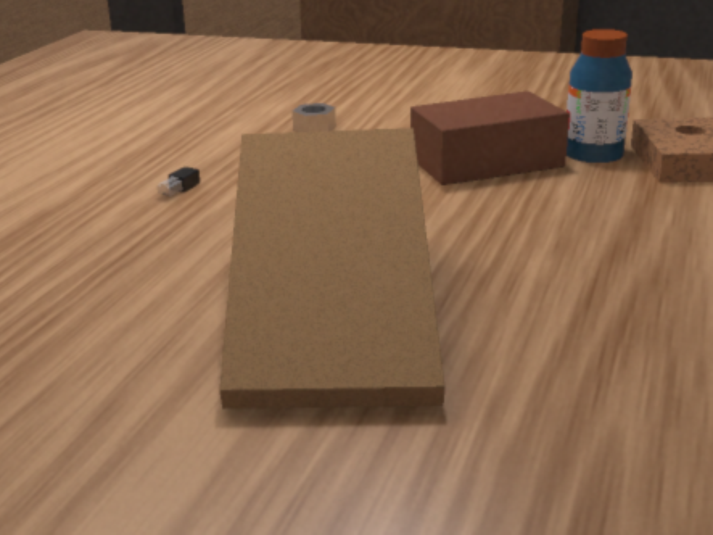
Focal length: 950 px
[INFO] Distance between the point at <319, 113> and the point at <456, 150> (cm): 15.7 cm
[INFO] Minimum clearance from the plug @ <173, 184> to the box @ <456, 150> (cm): 16.3 cm
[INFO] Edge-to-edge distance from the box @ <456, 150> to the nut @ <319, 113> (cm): 9.1 cm
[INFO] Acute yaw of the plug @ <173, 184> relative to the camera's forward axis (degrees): 29°
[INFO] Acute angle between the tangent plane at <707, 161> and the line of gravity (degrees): 2°
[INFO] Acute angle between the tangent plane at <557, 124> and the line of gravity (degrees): 0°
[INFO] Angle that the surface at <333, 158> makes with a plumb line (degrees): 71°
